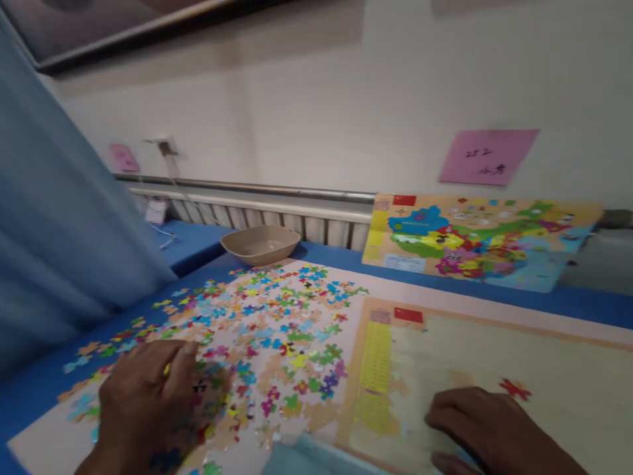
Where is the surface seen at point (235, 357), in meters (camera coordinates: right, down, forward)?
(-0.135, 0.268, 0.342)

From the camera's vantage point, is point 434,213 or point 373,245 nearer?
point 434,213

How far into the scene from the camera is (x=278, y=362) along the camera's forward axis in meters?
0.332

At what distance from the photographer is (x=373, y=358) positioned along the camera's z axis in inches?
13.18

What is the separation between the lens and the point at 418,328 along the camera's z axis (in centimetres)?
39.0

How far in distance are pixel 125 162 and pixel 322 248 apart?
40.02 inches

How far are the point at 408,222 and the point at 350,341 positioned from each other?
394mm

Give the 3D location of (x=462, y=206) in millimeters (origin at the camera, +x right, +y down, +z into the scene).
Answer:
(342, -96, 497)

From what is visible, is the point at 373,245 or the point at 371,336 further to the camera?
the point at 373,245

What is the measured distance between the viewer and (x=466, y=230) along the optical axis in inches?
19.98

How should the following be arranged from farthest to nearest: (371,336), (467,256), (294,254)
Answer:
(294,254) > (467,256) > (371,336)

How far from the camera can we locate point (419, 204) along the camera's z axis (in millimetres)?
527

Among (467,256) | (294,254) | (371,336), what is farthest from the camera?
(294,254)

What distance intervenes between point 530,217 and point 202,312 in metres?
0.747

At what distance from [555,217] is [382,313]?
0.450m

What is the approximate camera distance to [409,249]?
56.8cm

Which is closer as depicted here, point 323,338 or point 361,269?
point 323,338

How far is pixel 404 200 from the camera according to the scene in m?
0.539

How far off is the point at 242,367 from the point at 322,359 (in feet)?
0.425

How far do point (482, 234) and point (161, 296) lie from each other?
783 millimetres

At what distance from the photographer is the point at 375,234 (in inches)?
23.54

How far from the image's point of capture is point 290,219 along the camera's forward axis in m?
0.741

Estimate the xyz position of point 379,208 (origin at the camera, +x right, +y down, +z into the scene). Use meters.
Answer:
(0.168, -0.104, 0.559)
